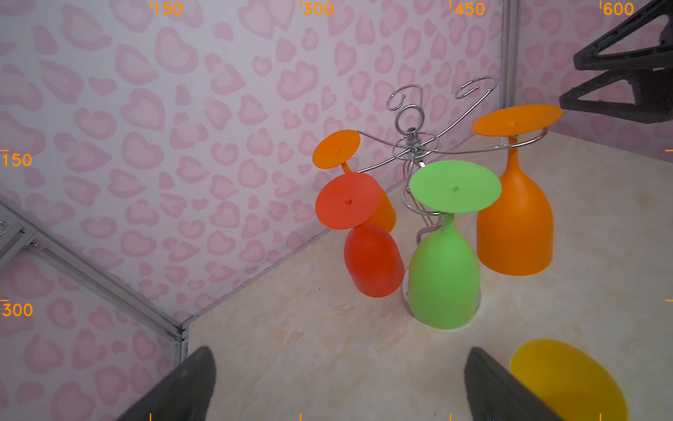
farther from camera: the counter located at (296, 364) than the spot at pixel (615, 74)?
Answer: Yes.
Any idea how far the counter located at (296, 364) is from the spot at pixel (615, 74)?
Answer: 604mm.
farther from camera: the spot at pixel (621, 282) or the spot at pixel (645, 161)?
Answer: The spot at pixel (645, 161).
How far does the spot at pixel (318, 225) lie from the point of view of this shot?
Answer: 788mm.
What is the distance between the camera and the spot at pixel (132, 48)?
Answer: 468mm.
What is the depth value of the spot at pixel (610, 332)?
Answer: 386mm.
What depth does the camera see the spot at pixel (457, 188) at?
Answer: 235mm.
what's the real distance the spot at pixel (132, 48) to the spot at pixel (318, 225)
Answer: 543mm.
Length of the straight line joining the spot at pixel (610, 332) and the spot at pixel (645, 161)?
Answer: 407mm.
